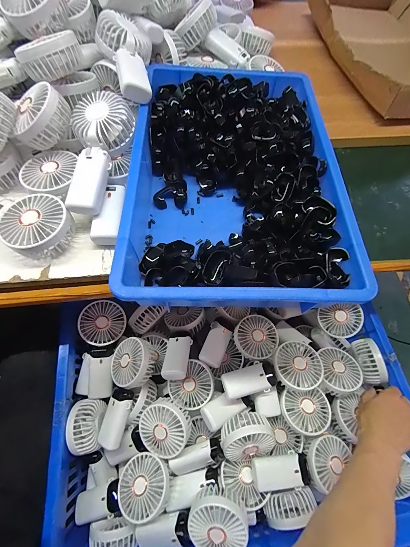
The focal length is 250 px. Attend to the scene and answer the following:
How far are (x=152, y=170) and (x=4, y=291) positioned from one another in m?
0.282

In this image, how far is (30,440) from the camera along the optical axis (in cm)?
39.1

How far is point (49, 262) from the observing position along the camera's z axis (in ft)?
1.135

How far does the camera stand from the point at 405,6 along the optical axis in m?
0.735

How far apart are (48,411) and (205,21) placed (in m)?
0.781

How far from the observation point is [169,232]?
1.229 ft

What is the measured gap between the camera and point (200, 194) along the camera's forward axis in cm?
40.6

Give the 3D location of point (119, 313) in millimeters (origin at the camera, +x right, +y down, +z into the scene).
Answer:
(-173, 81, 503)

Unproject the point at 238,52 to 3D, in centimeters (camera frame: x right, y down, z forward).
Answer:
(6.7, -44.6, 50.3)

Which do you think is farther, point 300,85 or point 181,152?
point 300,85

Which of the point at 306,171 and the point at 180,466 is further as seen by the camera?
the point at 180,466

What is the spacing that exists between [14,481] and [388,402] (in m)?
0.599

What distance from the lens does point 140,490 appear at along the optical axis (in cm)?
39.6

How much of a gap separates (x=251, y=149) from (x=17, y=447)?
579 millimetres

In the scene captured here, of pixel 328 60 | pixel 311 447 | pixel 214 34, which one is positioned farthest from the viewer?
pixel 328 60

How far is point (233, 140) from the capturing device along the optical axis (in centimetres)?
39.1

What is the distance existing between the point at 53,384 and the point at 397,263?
0.621 m

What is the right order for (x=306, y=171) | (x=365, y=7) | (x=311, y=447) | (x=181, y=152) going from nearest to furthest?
(x=306, y=171) → (x=181, y=152) → (x=311, y=447) → (x=365, y=7)

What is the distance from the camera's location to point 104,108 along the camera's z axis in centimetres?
34.2

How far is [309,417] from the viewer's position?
0.440 m

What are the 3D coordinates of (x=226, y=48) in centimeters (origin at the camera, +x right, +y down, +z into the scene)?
(4.3, -45.7, 50.7)

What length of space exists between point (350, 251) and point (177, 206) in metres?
0.249
